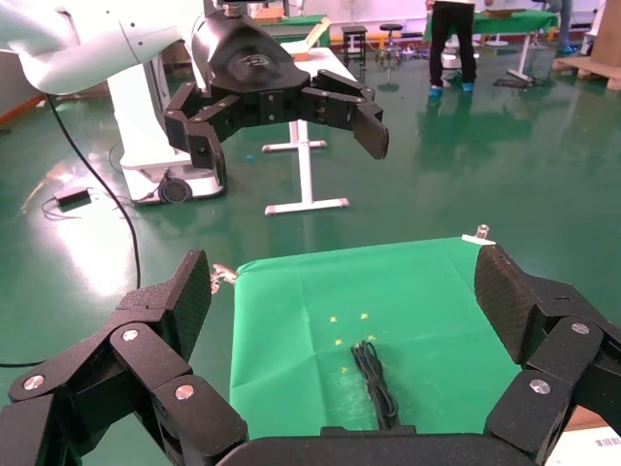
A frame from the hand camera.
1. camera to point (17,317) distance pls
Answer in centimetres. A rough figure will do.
About 151 cm
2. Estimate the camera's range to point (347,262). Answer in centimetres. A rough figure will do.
About 95 cm
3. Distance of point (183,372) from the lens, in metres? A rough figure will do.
About 0.09 m
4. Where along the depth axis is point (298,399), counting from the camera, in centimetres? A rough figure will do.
About 66 cm
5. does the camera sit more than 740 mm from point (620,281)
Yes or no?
Yes
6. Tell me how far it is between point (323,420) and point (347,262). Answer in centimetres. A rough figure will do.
About 39 cm
